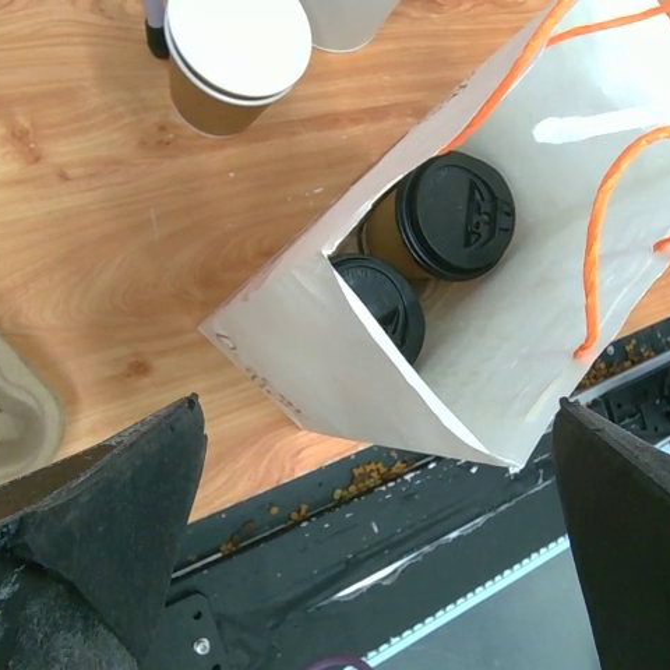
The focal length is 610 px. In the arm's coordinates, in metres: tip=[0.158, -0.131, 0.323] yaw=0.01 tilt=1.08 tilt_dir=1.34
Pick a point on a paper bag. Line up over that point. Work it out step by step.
Paper bag: pixel (489, 356)
Where the gripper would land: (194, 416)
Error right in the picture ≈ 0.120 m
Error up in the picture ≈ 0.033 m
Picture right, in the arm's axes = (cos(yaw), sin(yaw)) = (cos(0.01), sin(0.01)) = (1.000, 0.010)
Picture up, in the arm's axes = (-sin(yaw), cos(yaw)) = (-0.010, 1.000)
Move = error right · picture right + error up · picture up = 0.120 · (1.000, 0.010) + 0.033 · (-0.010, 1.000) = (0.120, 0.034) m
Goal = tip + move = (0.158, -0.131) + (0.120, 0.034) = (0.278, -0.097) m
Length of the move = √(0.120² + 0.034²) = 0.125 m
Already lined up (within 0.02 m)? 0.125 ≥ 0.02, so no
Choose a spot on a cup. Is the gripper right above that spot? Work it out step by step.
Cup: pixel (239, 41)
Where the gripper would land: (194, 416)
Error right in the picture ≈ -0.002 m
Error up in the picture ≈ 0.226 m
Picture right, in the arm's axes = (cos(yaw), sin(yaw)) = (cos(0.01), sin(0.01)) = (1.000, 0.010)
Picture up, in the arm's axes = (-sin(yaw), cos(yaw)) = (-0.010, 1.000)
Move = error right · picture right + error up · picture up = -0.002 · (1.000, 0.010) + 0.226 · (-0.010, 1.000) = (-0.004, 0.226) m
Goal = tip + move = (0.158, -0.131) + (-0.004, 0.226) = (0.154, 0.095) m
Length of the move = √((-0.004)² + 0.226²) = 0.226 m
Lined up (within 0.02 m)? 0.226 ≥ 0.02, so no
